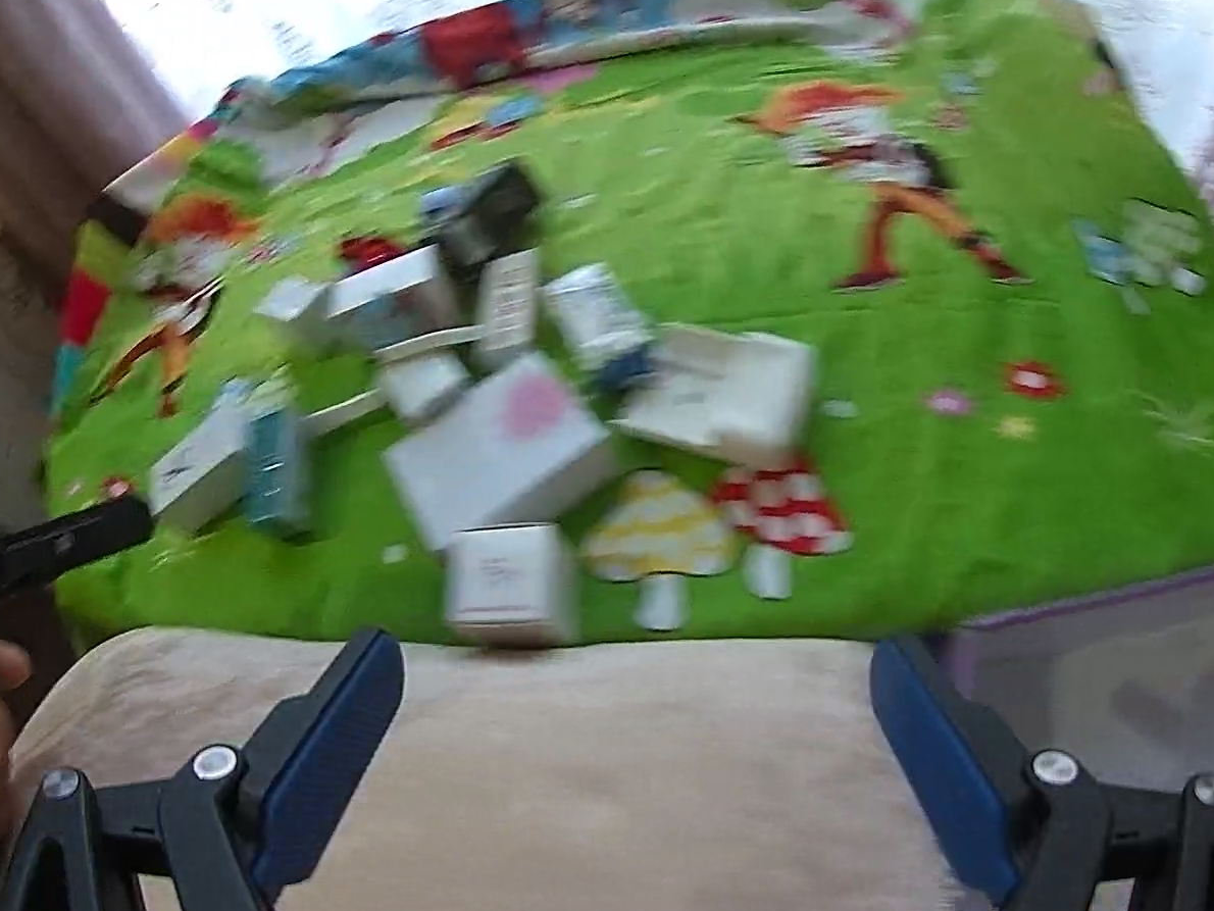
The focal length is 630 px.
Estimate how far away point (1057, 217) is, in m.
0.30
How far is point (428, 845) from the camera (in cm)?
14.6
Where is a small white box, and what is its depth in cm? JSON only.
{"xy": [512, 580], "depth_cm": 23.2}
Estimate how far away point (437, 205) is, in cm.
39.9
